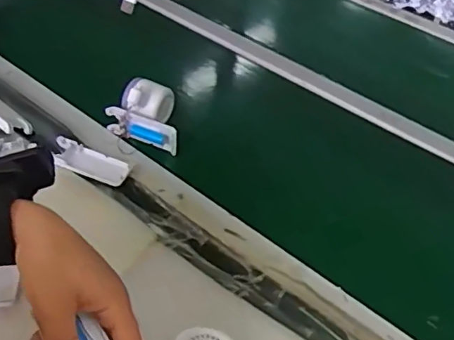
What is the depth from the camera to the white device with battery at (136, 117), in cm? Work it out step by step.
Edge pixels: (133, 79), (175, 155)
Actual size parallel to the image plane ≈ 11.8 cm
Size in pixels = √((175 - 133)² + (155 - 79)²) = 87 px
Focal length ≈ 550 px
Distance from the camera = focal length · actual size / size in pixels = 550 · 11.8 / 87 = 74.6 cm
